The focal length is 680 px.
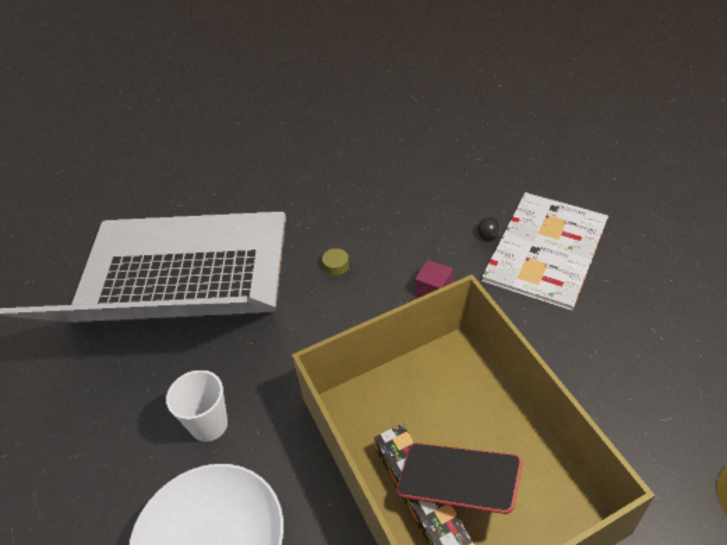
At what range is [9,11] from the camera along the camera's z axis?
1.968 m

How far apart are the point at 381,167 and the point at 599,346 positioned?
580mm

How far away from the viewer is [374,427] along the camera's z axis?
1020mm

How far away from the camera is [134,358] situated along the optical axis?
44.80 inches

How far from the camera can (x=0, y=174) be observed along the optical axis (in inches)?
58.23

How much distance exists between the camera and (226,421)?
3.405ft

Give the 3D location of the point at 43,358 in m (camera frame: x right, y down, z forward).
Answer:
(-0.522, 0.141, 1.151)

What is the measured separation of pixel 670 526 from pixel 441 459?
1.030 feet

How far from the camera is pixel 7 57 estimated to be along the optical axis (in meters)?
1.799

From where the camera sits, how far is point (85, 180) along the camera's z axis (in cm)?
144.8

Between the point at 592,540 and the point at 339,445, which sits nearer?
the point at 592,540

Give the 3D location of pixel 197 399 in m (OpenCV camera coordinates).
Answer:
(-0.247, 0.189, 1.039)

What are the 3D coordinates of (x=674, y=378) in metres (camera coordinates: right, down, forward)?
(0.480, 0.164, 1.038)

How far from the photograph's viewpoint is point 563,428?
94.8 centimetres

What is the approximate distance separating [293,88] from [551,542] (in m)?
1.156

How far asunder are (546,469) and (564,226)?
47.9 cm

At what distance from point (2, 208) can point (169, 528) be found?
81.6cm

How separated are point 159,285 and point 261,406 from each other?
318mm

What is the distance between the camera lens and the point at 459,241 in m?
1.259
